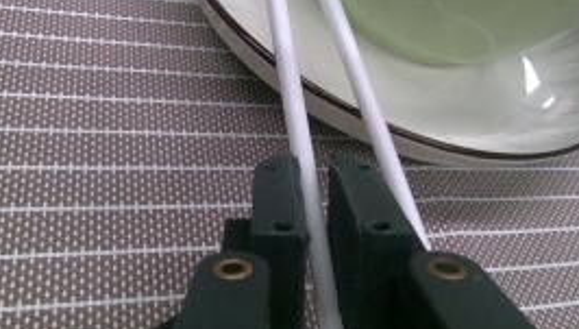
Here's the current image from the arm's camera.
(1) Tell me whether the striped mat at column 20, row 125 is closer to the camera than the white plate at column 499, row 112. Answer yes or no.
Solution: yes
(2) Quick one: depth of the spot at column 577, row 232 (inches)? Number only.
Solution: 6.8
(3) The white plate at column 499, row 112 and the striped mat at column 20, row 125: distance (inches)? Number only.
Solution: 6.6
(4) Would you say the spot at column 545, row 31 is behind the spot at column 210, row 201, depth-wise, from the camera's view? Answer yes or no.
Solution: yes
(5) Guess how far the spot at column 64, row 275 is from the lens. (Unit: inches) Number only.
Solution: 4.4
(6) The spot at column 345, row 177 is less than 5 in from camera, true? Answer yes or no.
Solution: yes
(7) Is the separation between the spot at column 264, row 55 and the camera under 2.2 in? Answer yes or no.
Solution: no
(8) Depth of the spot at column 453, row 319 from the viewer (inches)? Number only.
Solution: 2.4
